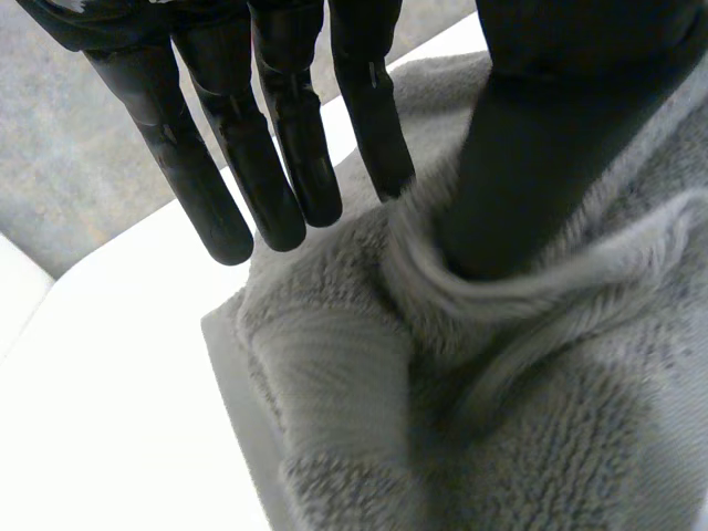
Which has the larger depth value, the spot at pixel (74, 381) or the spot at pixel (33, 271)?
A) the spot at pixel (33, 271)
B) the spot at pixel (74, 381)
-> A) the spot at pixel (33, 271)
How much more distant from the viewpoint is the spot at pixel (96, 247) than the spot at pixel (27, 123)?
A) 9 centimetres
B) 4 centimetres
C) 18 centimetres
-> A) 9 centimetres
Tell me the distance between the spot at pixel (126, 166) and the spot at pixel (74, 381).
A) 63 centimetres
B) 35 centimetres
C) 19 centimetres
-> B) 35 centimetres
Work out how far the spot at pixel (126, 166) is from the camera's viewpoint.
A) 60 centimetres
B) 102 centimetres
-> A) 60 centimetres
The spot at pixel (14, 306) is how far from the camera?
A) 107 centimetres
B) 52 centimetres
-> B) 52 centimetres
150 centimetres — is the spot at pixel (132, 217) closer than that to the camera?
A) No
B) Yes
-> B) Yes
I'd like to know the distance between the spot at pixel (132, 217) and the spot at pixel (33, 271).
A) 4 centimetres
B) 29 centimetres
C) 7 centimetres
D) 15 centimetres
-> D) 15 centimetres
